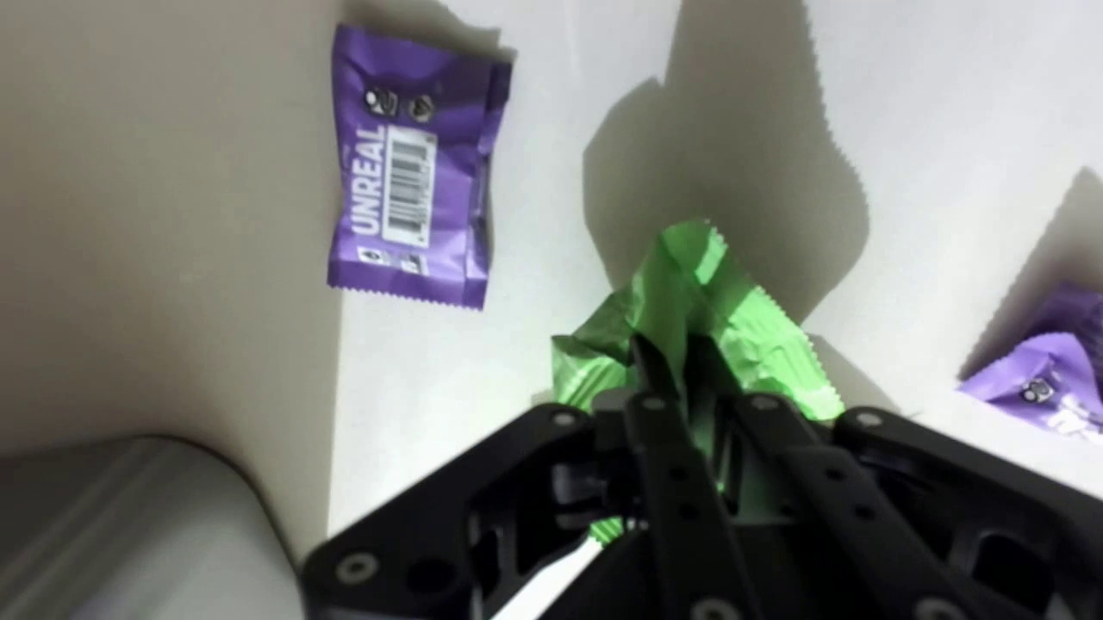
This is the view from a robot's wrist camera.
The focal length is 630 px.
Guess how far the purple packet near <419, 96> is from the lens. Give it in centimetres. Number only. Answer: 16.8
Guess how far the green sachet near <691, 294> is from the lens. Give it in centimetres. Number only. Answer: 16.2
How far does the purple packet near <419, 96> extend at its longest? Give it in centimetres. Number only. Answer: 7.2
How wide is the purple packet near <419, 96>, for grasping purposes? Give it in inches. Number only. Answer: 1.6
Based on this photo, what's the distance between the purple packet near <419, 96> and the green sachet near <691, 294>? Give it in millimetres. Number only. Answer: 89
